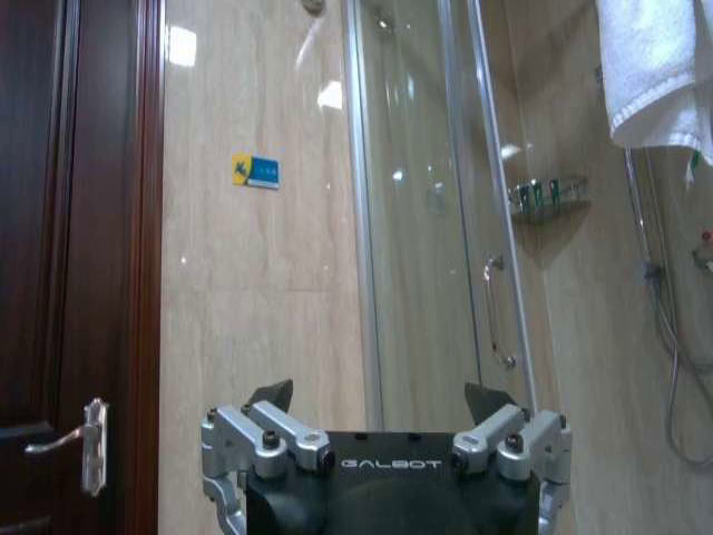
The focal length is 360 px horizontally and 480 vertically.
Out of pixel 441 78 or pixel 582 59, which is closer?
pixel 441 78

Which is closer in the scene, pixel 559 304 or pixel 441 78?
pixel 441 78

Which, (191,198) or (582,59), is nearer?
(191,198)

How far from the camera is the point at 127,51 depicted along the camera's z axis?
0.94 metres

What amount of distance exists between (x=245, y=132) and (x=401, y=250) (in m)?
0.49

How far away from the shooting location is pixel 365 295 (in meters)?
1.03

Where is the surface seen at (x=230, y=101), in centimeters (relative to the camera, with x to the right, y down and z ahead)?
(-35.5, -33.6, 95.8)

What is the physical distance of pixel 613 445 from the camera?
1.24m

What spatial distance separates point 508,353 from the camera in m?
0.66

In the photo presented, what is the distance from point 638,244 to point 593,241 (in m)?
0.15

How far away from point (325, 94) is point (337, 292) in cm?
46.5

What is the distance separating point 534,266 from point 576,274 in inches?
6.37

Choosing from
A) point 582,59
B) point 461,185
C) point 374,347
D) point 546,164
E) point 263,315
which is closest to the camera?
point 461,185

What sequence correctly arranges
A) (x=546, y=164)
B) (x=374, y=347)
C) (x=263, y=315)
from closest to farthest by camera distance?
(x=263, y=315), (x=374, y=347), (x=546, y=164)

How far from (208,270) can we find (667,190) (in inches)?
55.15

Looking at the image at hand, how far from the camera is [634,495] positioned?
1174 mm

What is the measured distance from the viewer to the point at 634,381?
1.20 m

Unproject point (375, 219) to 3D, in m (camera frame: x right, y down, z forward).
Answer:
(0.039, -0.114, 1.078)

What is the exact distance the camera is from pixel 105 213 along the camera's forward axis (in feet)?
2.83

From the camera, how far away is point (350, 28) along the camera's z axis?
116.8 centimetres

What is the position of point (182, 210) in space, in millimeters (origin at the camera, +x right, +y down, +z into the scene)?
(-435, -108, 862)

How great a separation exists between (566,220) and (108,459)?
1614mm

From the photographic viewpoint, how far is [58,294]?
0.80 metres
